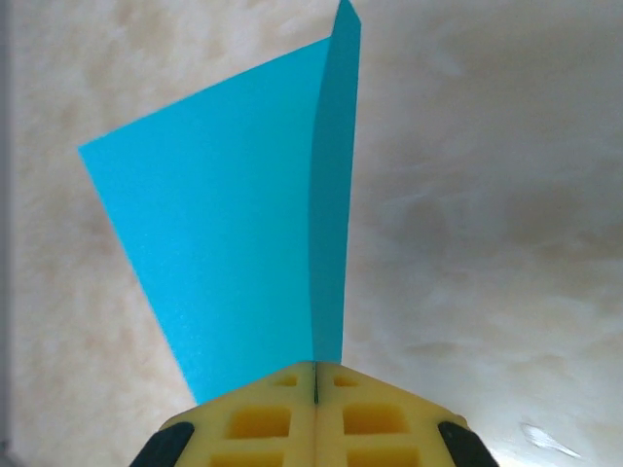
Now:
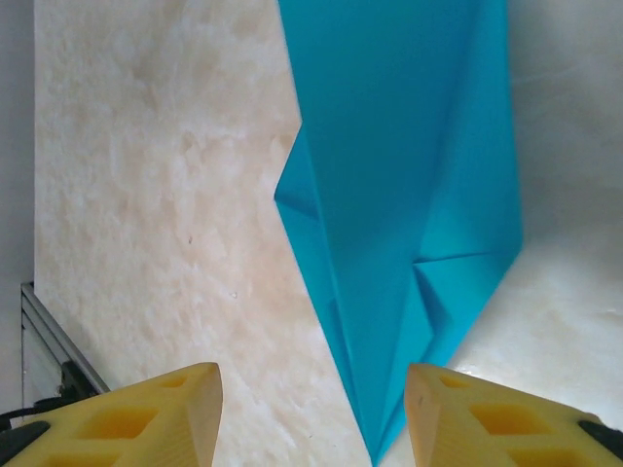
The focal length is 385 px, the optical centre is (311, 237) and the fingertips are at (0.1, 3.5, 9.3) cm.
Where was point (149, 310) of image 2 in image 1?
[118, 437]
